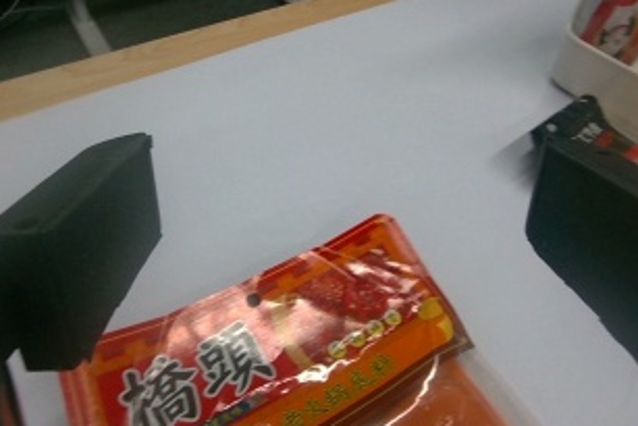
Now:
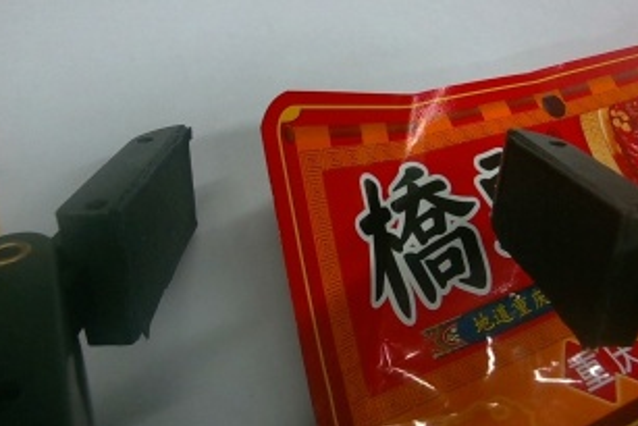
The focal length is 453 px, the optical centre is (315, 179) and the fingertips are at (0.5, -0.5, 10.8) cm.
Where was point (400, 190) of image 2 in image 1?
[152, 372]
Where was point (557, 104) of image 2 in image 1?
[256, 299]
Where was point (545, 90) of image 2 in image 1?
[249, 292]
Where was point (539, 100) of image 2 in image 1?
[244, 299]
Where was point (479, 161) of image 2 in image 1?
[200, 345]
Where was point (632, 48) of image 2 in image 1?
[308, 251]
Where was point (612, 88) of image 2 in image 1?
[291, 280]
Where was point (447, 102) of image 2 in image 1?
[187, 315]
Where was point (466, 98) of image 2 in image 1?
[199, 309]
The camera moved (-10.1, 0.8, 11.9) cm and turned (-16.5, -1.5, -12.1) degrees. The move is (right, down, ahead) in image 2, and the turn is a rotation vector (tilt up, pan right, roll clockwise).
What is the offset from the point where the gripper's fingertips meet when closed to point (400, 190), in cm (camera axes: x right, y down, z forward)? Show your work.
Match in image 1: (152, 372)
Lens distortion: small
Corrected for the turn = (152, 372) rotated by (16.5, 1.5, 12.1) degrees = (154, 198)
Parallax in x = 154 − 400 = -246 px
Pixels from centre = 154 − 315 = -161 px
Depth = (focal length × move right − pixels from centre × move ahead) / parallax = (453 × (-10.1) − (-161) × 11.9) / (-246) = (-4575.3 − (-1915.9)) / (-246) = -2659.4 / (-246) = 10.8 cm
Right of the camera = (x − centre x) × depth / focal length = (400 − 315) × 10.8 / 453 = 2.0 cm
Down from the camera = (y − centre y) × depth / focal length = (190 − 179) × 10.8 / 453 = 0.3 cm
Offset = (right, down, depth) − fingertips = (2.0, 0.3, 10.8) − (0.5, -0.5, 10.8) = (1.5, 0.8, 0.0) cm
If I closed now, would that point be between the fingertips? yes
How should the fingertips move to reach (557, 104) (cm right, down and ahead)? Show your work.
Match in image 1: (256, 299)
Lens distortion: small
Corrected for the turn = (256, 299) rotated by (16.5, 1.5, 12.1) degrees = (260, 153)
Parallax in x = 260 − 557 = -297 px
Pixels from centre = 260 − 315 = -55 px
Depth = (focal length × move right − pixels from centre × move ahead) / parallax = (453 × (-10.1) − (-55) × 11.9) / (-297) = (-4575.3 − (-654.5)) / (-297) = -3920.8 / (-297) = 13.2 cm
Right of the camera = (x − centre x) × depth / focal length = (557 − 315) × 13.2 / 453 = 7.1 cm
Down from the camera = (y − centre y) × depth / focal length = (104 − 179) × 13.2 / 453 = -2.2 cm
Offset = (right, down, depth) − fingertips = (7.1, -2.2, 13.2) − (0.5, -0.5, 10.8) = (6.6, -1.7, 2.4) cm
If I closed now, would that point be between the fingertips? no
